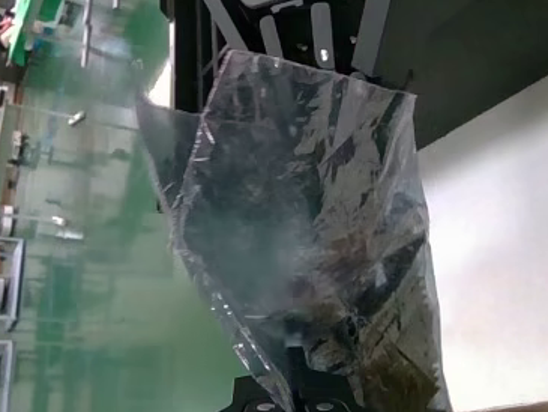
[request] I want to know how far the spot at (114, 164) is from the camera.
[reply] ~4.34 meters.
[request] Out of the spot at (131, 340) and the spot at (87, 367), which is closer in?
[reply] The spot at (131, 340).
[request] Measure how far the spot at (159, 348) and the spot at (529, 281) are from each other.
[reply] ~2.97 meters.
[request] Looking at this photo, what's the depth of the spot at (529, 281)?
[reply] ~0.43 meters.
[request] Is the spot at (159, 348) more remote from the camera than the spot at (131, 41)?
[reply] No.
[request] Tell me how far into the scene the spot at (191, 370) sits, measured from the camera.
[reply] ~2.84 meters.
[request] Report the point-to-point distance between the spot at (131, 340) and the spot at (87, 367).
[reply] ~0.87 meters.
